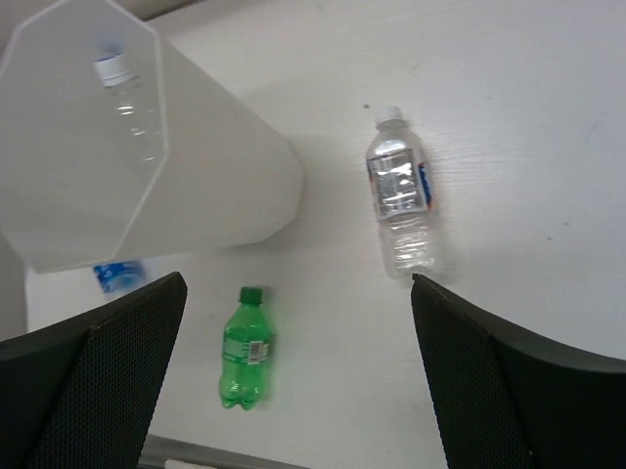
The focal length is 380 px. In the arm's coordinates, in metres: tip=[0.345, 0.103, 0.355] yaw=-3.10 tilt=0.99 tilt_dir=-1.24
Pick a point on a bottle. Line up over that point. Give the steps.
Bottle: at (245, 378)
Going straight down, the gripper lands at: (415, 267)
Gap right in the image ≈ -0.222 m
Gap up in the image ≈ -0.150 m
Image right, in the arm's axes = (cos(yaw), sin(yaw)) = (cos(-3.10), sin(-3.10)) = (-0.999, -0.042)
Image up, in the arm's axes = (-sin(yaw), cos(yaw)) = (0.042, -0.999)
Move = gap right · image right + gap up · image up = -0.222 · (-0.999, -0.042) + (-0.150) · (0.042, -0.999) = (0.215, 0.159) m
Target = tip + move = (0.345, 0.103) + (0.215, 0.159) = (0.560, 0.262) m
Length of the move = √(0.215² + 0.159²) = 0.267 m
Lined up before the move (within 0.02 m)? 0.267 ≥ 0.02, so no
